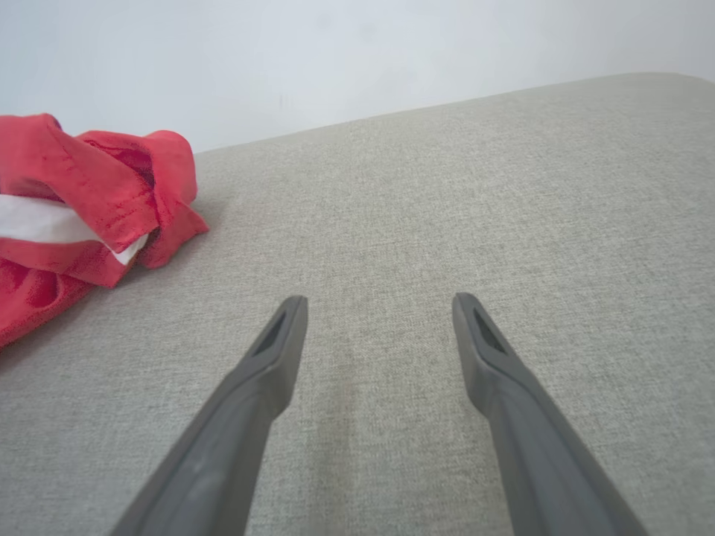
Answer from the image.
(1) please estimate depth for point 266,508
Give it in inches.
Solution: About 4.7 inches
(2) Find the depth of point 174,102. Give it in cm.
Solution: About 57.3 centimeters
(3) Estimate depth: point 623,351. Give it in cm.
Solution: About 12.8 centimeters
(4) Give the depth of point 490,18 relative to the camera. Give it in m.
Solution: About 0.482 meters
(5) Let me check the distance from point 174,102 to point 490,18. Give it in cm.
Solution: About 45.7 centimeters
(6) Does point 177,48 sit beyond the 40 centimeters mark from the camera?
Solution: Yes
